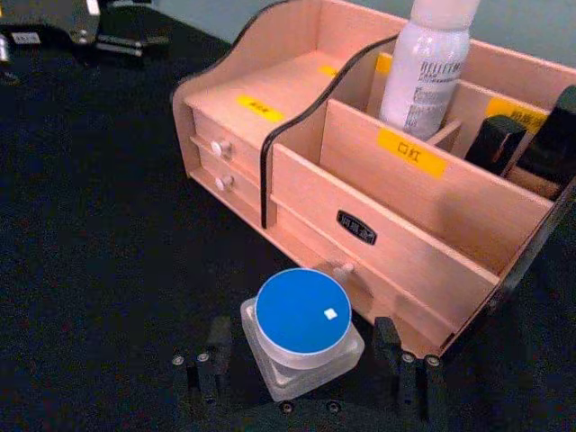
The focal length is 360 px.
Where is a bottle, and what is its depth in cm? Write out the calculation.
Location: (433, 44)
Edges: (395, 49), (460, 73)
Span in the image = sqrt((460 - 395)**2 + (73 - 49)**2) = 69 px
True span ~ 4.3 cm
Distance = focal length * true span / span in the image = 360 * 4.3 / 69 = 22.4 cm
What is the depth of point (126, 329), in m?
0.24
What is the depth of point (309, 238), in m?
0.28
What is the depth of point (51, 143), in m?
0.39
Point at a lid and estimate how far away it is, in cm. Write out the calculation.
Location: (302, 306)
Edges: (256, 311), (350, 311)
Span in the image = 350 - 256 = 94 px
True span ~ 5.2 cm
Distance = focal length * true span / span in the image = 360 * 5.2 / 94 = 19.9 cm
